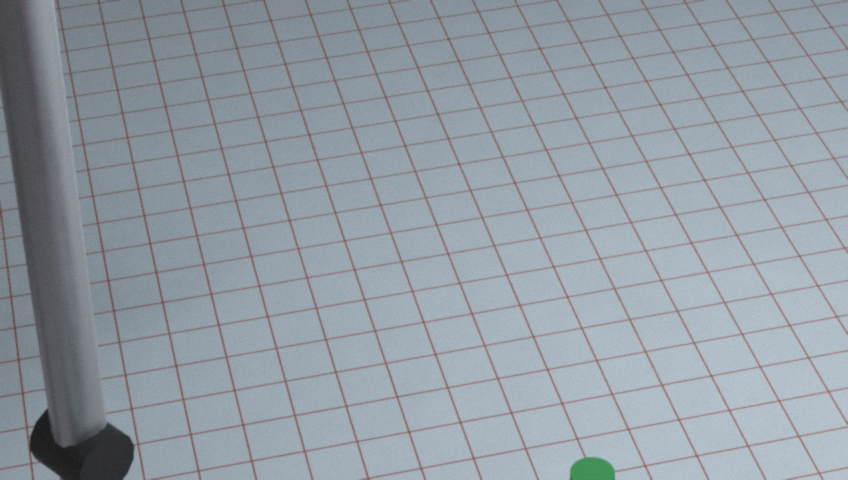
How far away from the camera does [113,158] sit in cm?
194.8

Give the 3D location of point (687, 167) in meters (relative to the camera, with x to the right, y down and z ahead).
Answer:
(0.250, -0.069, 1.912)

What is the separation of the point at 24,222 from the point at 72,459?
0.20 meters

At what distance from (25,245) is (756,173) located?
2.591 ft

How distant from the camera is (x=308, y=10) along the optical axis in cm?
215.0

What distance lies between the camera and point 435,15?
213.5 cm

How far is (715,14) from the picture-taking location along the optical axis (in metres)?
2.12

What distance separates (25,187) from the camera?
133.7 centimetres

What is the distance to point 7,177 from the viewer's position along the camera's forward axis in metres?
1.93

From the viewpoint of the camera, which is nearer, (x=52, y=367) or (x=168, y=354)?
(x=52, y=367)

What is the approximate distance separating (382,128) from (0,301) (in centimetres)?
41.8

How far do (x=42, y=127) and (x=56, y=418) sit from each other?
0.837 ft

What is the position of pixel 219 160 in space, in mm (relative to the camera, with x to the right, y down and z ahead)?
(-197, -76, 1941)

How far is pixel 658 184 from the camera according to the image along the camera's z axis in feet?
6.21

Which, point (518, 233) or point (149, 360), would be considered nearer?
point (149, 360)

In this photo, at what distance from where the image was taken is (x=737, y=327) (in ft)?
5.67

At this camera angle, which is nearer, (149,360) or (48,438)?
(48,438)

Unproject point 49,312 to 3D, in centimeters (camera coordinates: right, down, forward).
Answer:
(-26.0, 5.0, 139.9)

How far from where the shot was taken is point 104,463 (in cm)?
148.2

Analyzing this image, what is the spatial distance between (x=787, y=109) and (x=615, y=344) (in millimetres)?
394

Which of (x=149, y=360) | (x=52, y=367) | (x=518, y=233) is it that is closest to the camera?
(x=52, y=367)

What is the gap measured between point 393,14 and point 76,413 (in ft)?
2.64

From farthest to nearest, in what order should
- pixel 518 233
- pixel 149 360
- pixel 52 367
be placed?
pixel 518 233 > pixel 149 360 > pixel 52 367
